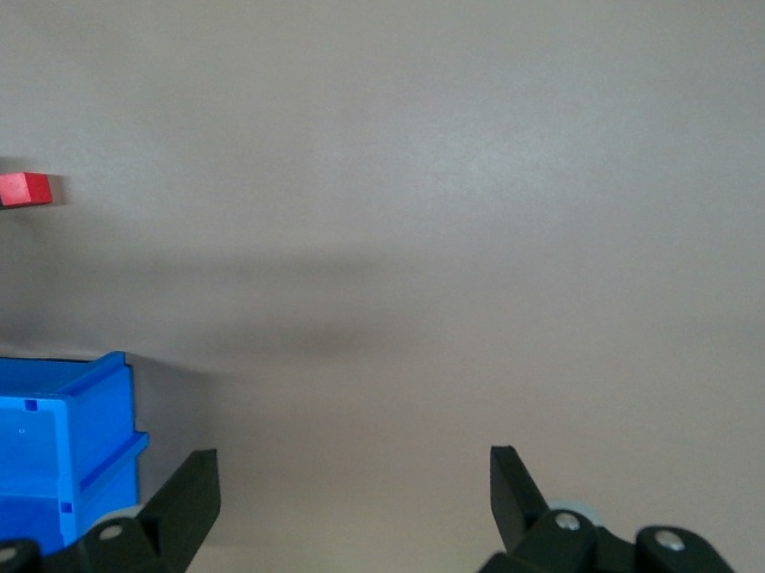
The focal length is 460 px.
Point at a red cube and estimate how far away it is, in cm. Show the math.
Pixel: (24, 190)
Edges: (26, 172), (26, 205)
Size in pixels = 205 - 172 = 33 px
Actual size ~ 3.9 cm
Depth = focal length * actual size / size in pixels = 460 * 3.9 / 33 = 54.4 cm
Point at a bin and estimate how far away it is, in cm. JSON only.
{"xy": [66, 442], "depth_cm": 48.2}
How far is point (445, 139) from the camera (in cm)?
54.4
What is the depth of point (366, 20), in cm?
52.3
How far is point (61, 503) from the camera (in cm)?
49.4
